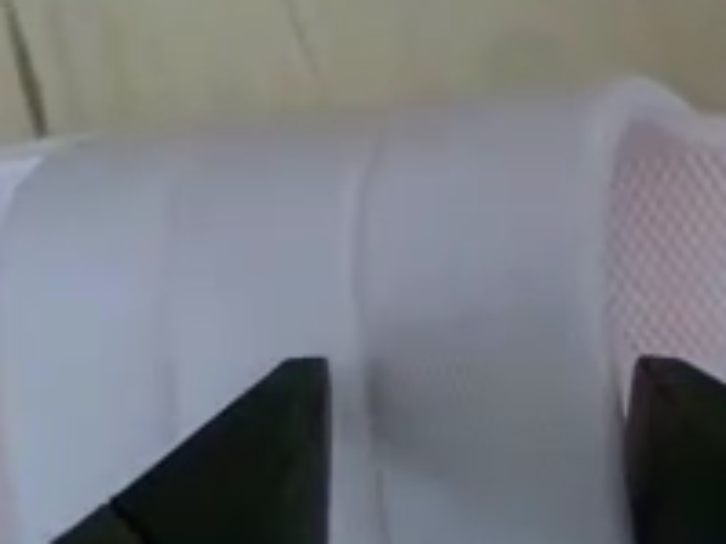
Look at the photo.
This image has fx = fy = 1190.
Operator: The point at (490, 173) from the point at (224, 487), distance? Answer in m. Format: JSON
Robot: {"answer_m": 0.048}
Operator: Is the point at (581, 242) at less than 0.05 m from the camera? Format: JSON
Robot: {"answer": false}
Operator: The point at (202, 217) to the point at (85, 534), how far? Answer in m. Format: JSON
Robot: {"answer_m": 0.057}
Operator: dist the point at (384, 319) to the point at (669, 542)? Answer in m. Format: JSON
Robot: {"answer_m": 0.040}
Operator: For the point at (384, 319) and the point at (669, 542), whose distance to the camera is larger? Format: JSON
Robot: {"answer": "point at (384, 319)"}
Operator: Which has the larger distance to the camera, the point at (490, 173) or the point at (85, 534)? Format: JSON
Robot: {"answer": "point at (490, 173)"}
